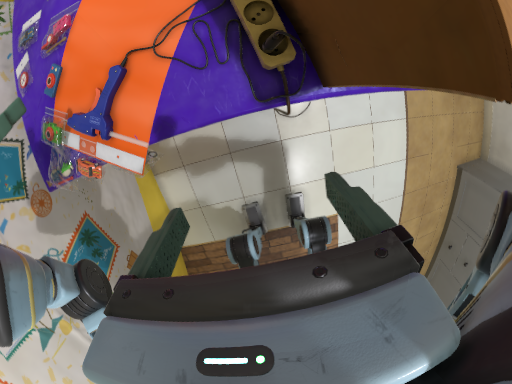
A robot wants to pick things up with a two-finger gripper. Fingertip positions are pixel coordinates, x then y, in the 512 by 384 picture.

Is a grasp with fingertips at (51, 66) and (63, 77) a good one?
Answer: Yes

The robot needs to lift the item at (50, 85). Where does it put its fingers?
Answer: [[45, 95], [65, 63]]

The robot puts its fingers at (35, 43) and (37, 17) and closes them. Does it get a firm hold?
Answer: No

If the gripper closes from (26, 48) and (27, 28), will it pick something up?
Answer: Yes

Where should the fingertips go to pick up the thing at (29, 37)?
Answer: [[27, 46], [28, 27]]

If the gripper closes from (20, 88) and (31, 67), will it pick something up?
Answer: Yes

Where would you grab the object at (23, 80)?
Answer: [[21, 94], [29, 64]]

